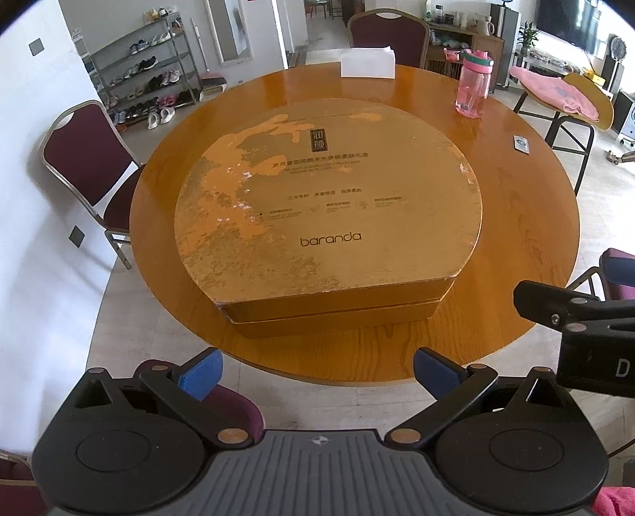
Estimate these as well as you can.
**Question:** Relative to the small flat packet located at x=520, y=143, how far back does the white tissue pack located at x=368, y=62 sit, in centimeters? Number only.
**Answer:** 15.7

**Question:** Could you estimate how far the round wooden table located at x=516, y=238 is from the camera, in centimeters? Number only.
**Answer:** 39.2

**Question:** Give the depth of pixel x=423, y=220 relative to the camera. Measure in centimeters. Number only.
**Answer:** 28.6

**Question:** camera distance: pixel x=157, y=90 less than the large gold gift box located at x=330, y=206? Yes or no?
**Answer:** no

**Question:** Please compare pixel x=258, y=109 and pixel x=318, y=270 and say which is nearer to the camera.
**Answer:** pixel x=318, y=270

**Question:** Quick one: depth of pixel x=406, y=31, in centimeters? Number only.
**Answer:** 101.5

